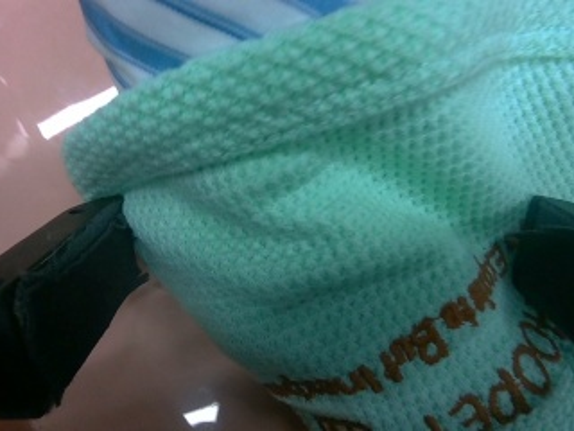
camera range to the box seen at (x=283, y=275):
Not in view.
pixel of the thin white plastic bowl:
Not in view.
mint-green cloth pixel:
(x=381, y=223)
